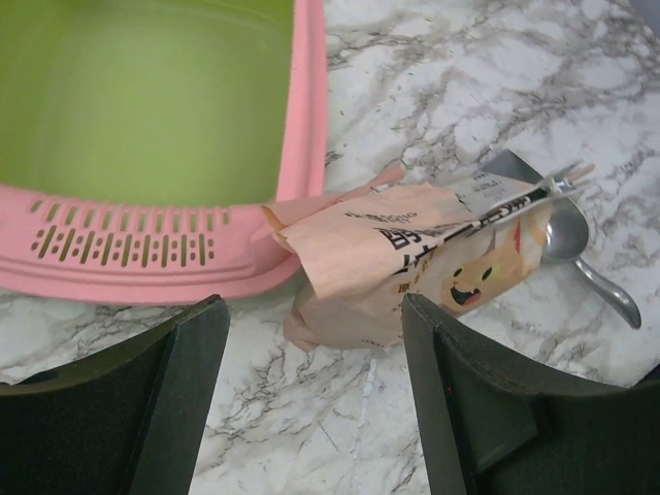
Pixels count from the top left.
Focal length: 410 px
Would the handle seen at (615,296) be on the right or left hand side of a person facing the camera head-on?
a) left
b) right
a
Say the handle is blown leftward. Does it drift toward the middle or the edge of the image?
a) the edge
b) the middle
b
